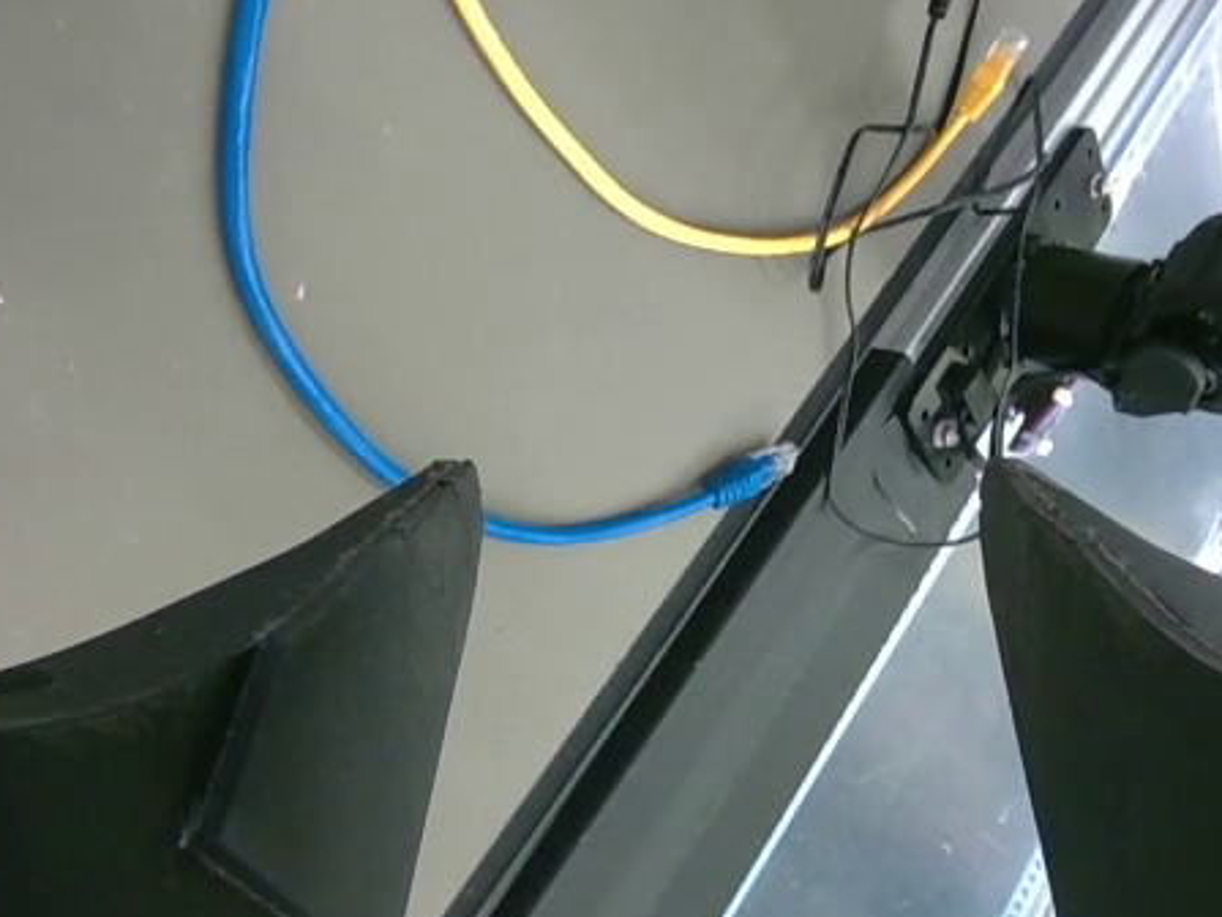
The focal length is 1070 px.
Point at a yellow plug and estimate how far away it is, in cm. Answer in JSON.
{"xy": [994, 72], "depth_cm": 46.4}
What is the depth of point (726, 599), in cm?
43.8
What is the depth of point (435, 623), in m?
0.13
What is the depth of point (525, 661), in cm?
36.0
